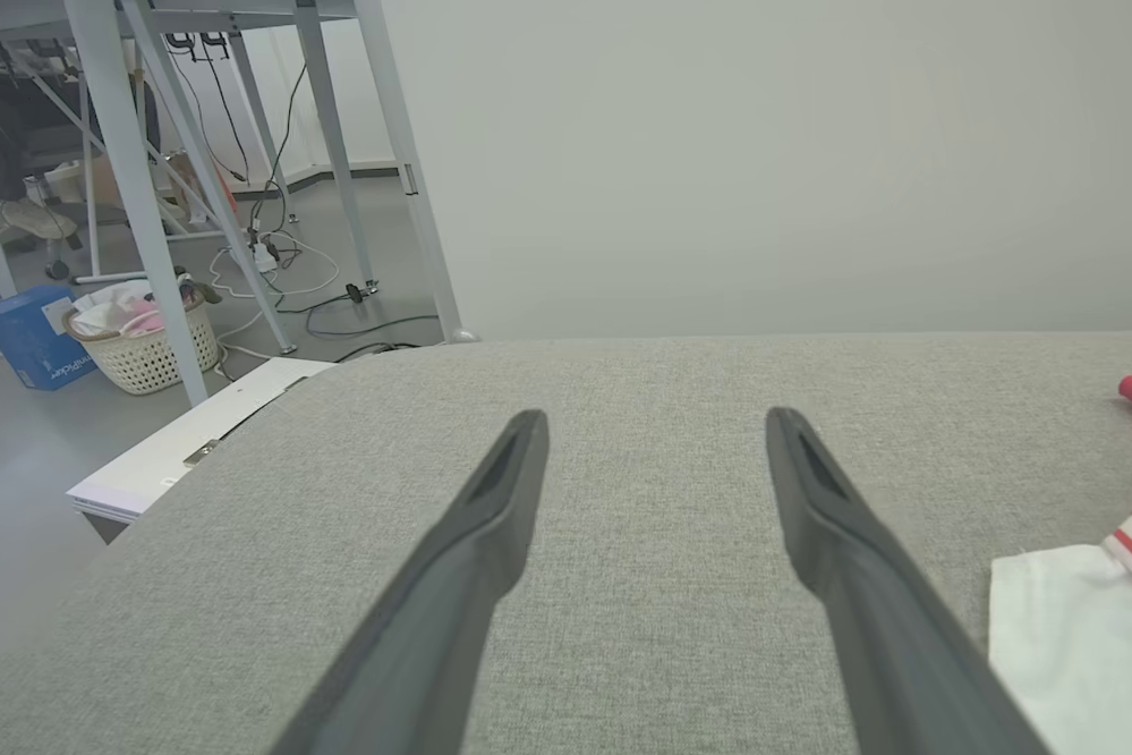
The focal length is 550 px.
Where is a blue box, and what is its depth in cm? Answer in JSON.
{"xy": [48, 358], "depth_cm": 117.7}
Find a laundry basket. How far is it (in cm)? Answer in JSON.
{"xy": [133, 358], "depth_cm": 109.6}
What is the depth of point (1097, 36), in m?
0.463
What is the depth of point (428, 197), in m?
0.639
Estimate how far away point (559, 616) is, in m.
0.224
